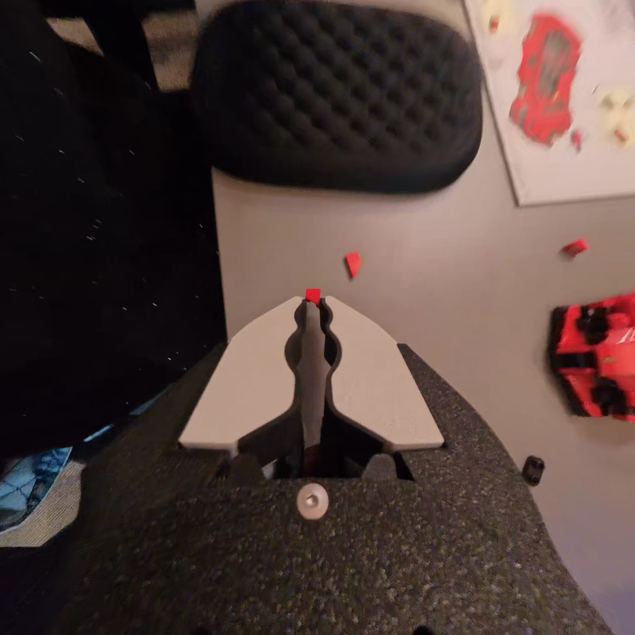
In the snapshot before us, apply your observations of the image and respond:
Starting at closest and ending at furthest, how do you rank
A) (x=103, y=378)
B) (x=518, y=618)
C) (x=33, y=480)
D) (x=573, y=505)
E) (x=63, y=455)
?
(x=518, y=618) < (x=573, y=505) < (x=103, y=378) < (x=33, y=480) < (x=63, y=455)

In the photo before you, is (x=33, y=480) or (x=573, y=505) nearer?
(x=573, y=505)

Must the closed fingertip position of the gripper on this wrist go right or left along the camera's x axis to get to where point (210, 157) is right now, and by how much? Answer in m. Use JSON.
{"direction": "left", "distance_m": 0.064}

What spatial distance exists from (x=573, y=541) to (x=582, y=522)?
0.012 m

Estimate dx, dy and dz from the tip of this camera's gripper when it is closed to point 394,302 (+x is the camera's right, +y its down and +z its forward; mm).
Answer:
(48, -1, 16)

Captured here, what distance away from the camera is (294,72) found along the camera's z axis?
0.160 m

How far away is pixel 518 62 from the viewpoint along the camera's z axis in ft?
0.630

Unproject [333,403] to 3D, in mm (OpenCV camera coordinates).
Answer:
(4, 24, 74)

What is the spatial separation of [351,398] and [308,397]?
7.8 cm

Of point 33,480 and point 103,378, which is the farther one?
point 33,480

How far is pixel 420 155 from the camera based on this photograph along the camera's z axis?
0.155 metres

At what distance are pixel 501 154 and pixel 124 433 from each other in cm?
30.6

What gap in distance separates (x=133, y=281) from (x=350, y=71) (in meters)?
0.189

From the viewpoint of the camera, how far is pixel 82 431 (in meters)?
0.224

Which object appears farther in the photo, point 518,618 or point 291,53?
point 291,53

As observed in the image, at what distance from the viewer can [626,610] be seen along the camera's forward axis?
13.9cm

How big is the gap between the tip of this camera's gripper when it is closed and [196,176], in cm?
11.5

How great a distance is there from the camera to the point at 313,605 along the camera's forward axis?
0.039m

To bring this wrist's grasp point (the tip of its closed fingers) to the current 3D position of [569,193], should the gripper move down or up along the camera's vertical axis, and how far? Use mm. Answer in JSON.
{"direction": "up", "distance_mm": 74}

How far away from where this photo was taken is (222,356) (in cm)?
8.9

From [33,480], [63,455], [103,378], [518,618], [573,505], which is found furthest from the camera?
[63,455]

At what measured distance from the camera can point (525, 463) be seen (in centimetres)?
14.8

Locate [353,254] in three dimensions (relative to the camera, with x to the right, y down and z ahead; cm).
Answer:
(2.1, -3.8, 16.0)

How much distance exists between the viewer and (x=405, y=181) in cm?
16.0

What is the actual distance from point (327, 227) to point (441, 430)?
13.2 centimetres

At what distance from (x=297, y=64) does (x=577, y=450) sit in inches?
10.95

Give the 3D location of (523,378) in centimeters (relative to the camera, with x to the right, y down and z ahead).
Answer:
(12.0, 3.6, 15.6)
